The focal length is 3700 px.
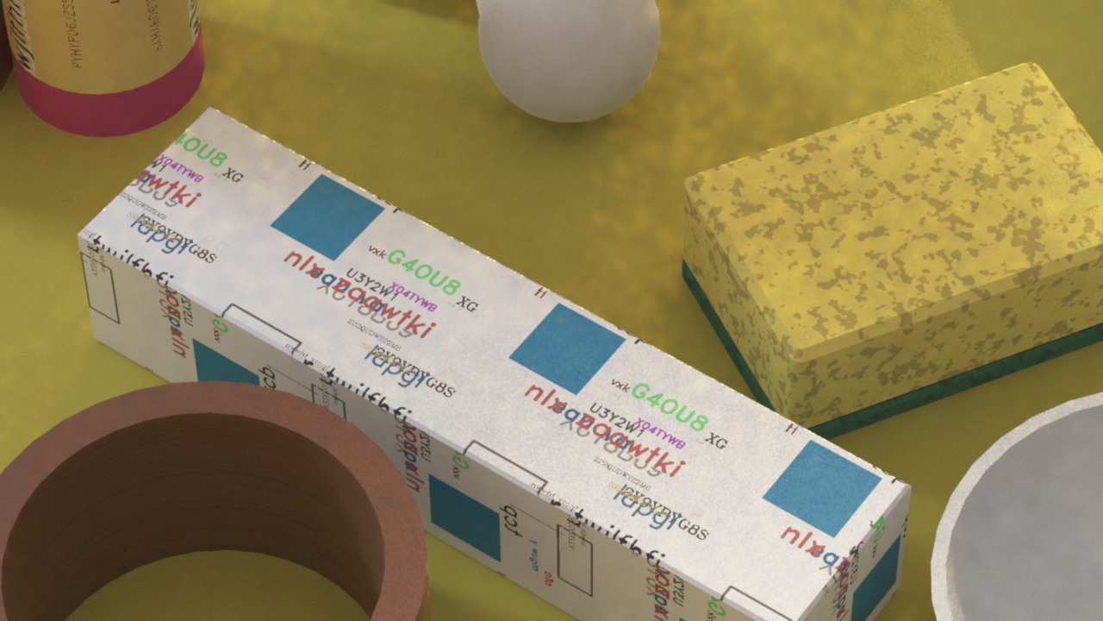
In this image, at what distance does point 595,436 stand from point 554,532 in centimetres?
2.2

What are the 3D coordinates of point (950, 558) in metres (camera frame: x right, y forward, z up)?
(0.081, 0.751, -0.050)

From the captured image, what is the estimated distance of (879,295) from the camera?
792 mm

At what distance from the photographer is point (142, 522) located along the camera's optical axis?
77.9 cm

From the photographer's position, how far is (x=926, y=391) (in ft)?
2.664

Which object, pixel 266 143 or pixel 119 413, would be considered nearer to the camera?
pixel 119 413

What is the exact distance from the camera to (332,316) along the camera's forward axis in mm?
786

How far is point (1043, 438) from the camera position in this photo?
2.531 feet

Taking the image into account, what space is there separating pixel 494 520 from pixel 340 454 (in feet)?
0.138

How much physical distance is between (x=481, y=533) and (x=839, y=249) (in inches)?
3.93

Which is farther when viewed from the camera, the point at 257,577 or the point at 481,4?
the point at 481,4

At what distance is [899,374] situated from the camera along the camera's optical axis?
0.802 metres

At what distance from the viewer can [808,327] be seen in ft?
2.581

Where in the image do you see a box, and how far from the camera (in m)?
(489, 395), 0.772 m

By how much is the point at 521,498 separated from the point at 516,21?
0.437ft

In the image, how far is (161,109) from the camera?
0.868 meters

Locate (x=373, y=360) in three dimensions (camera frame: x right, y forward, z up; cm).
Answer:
(-3.7, 77.8, -1.0)
